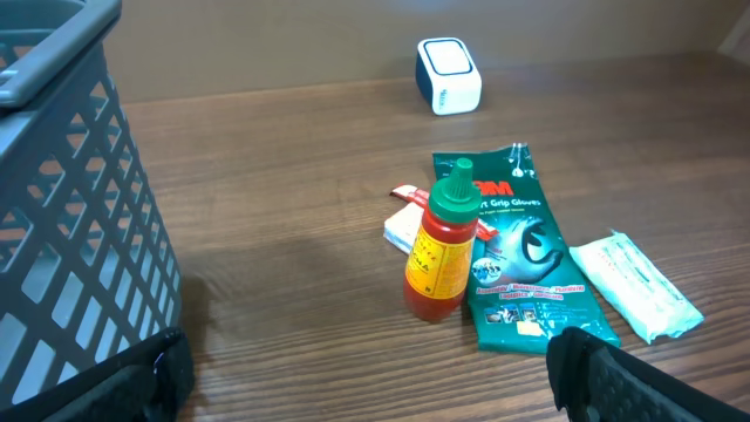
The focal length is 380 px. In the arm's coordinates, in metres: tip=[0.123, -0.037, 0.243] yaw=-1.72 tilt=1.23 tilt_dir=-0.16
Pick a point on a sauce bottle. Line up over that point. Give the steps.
Sauce bottle: at (438, 264)
Where the gripper would land: below the picture
Offset right in the picture: about 0.057 m
Offset up in the picture: about 0.152 m
Picture right, in the arm's axes = (cos(yaw), sin(yaw)) = (cos(-1.72), sin(-1.72)) = (-0.149, -0.989)
Picture up, in the arm's axes = (-sin(yaw), cos(yaw)) = (0.989, -0.149)
Move = offset right * picture right + offset up * picture up = 0.057 * (-0.149, -0.989) + 0.152 * (0.989, -0.149) = (0.142, -0.079) m
Goal = tip + move = (0.123, -0.037) + (0.142, -0.079) = (0.265, -0.116) m
Distance to move = sqrt(0.142^2 + (-0.079)^2) = 0.162 m
Lined up before the move (within 0.02 m)? 0.162 >= 0.02, so no
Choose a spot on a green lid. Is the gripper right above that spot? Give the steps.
Green lid: at (454, 195)
Where the gripper would land: below the picture
Offset right in the picture: about 0.061 m
Offset up in the picture: about 0.168 m
Picture right, in the arm's axes = (cos(yaw), sin(yaw)) = (cos(-1.72), sin(-1.72)) = (-0.149, -0.989)
Picture up, in the arm's axes = (-sin(yaw), cos(yaw)) = (0.989, -0.149)
Move = offset right * picture right + offset up * picture up = 0.061 * (-0.149, -0.989) + 0.168 * (0.989, -0.149) = (0.157, -0.085) m
Goal = tip + move = (0.123, -0.037) + (0.157, -0.085) = (0.280, -0.122) m
Distance to move = sqrt(0.157^2 + (-0.085)^2) = 0.179 m
Lined up (within 0.02 m)? 0.179 >= 0.02, so no
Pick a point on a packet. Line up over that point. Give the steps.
Packet: at (660, 312)
Where the gripper would land: below the picture
Offset right in the picture: about 0.282 m
Offset up in the picture: about 0.144 m
Picture right, in the arm's axes = (cos(yaw), sin(yaw)) = (cos(-1.72), sin(-1.72)) = (-0.149, -0.989)
Picture up, in the arm's axes = (-sin(yaw), cos(yaw)) = (0.989, -0.149)
Move = offset right * picture right + offset up * picture up = 0.282 * (-0.149, -0.989) + 0.144 * (0.989, -0.149) = (0.100, -0.300) m
Goal = tip + move = (0.123, -0.037) + (0.100, -0.300) = (0.223, -0.337) m
Distance to move = sqrt(0.100^2 + (-0.300)^2) = 0.316 m
Lined up before the move (within 0.02 m)? 0.316 >= 0.02, so no
